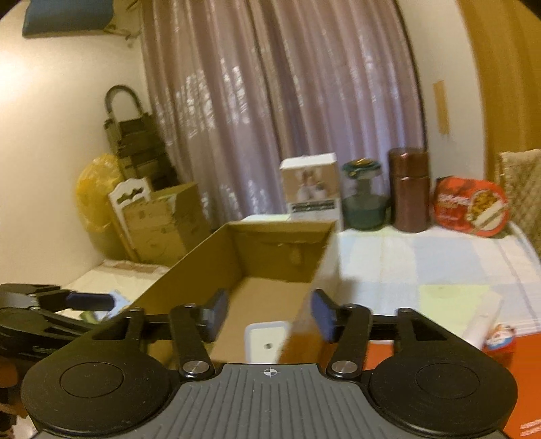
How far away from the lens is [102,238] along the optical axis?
1.415 m

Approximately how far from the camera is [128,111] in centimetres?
158.7

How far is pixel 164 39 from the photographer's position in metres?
1.381

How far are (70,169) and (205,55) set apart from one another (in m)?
1.164

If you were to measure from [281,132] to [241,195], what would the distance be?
23.26 inches

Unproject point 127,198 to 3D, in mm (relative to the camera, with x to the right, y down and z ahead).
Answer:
(-859, -205, 1335)

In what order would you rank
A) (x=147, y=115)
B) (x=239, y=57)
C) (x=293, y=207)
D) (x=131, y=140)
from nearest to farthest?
(x=293, y=207), (x=239, y=57), (x=131, y=140), (x=147, y=115)

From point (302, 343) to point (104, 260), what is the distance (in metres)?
1.678

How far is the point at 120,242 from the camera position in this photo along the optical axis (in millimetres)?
1428

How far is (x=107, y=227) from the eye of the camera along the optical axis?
1.304 metres

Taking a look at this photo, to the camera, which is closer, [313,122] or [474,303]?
[474,303]

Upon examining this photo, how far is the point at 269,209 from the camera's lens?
1772 millimetres

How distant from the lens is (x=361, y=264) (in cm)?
48.2

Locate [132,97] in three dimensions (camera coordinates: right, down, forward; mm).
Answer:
(-1109, -1094, 1599)

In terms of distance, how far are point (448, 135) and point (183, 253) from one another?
51.97 inches

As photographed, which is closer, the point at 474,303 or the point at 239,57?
the point at 474,303

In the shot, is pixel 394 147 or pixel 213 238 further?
pixel 394 147

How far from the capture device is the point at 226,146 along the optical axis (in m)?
1.647

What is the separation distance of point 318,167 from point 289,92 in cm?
100.2

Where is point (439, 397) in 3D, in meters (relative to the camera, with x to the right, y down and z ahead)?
(0.039, 0.038, 0.038)

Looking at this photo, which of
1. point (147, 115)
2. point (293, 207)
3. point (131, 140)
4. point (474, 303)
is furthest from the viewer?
point (147, 115)

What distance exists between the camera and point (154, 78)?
1585mm

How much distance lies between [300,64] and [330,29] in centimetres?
29.1
